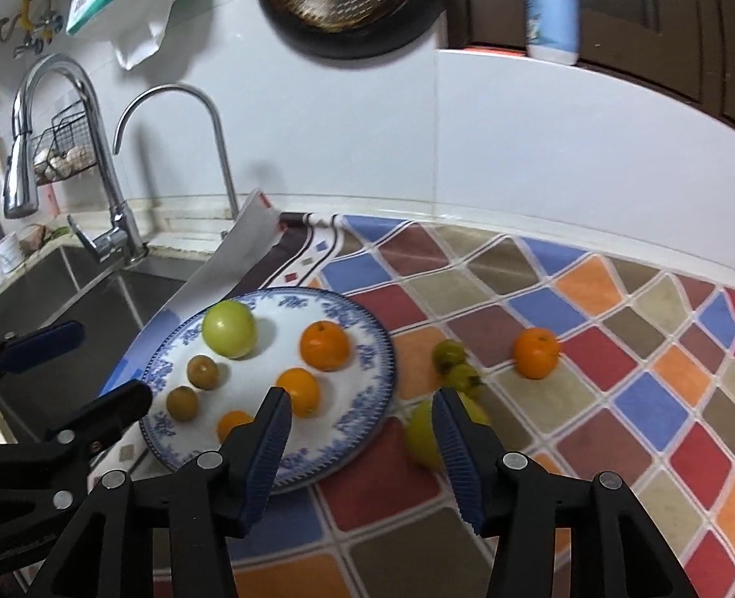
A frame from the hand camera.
The distance from point (251, 177) to the green apple at pixel (229, 329) is 28.7 cm.
Looking at the large yellow-green fruit at pixel (421, 437) and the orange at pixel (536, 352), the camera sits closer to the large yellow-green fruit.
For the blue-and-white plate at pixel (374, 359) versus point (115, 525), closer to the camera is point (115, 525).
The scene depth at the green apple at pixel (229, 329) is 26.3 cm.
In terms of distance to the camera, between point (251, 177) and point (501, 240) the larger belongs to point (251, 177).
From the viewpoint of this photo, point (202, 378) is 24.5 cm away.
Out of point (534, 92) and point (398, 413), the one further from the camera is point (534, 92).
The depth of point (414, 324) is 31.8 cm.
